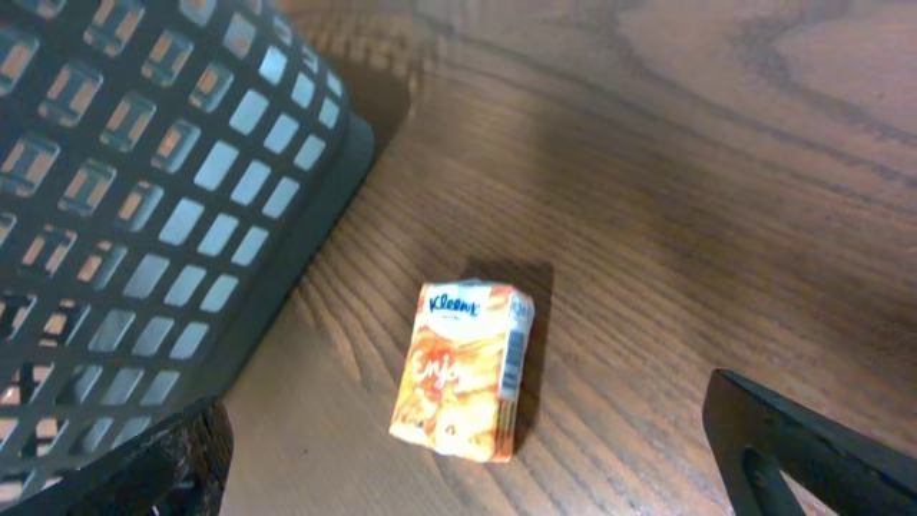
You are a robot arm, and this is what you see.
[request] Tell me if the tool tip is pointed at the crinkled packet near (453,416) with no more than 3.6 cm of miss. Answer yes or no.
[reply] no
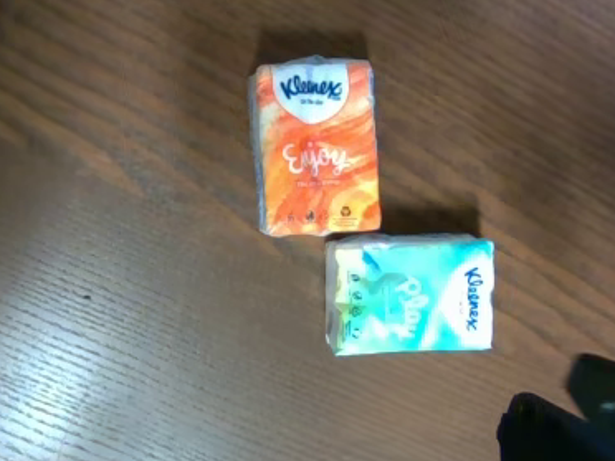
[request] Tell me if the tool tip is pointed at the orange Kleenex pack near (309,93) with no more than 2.7 cm of miss. Answer yes or no.
[reply] no
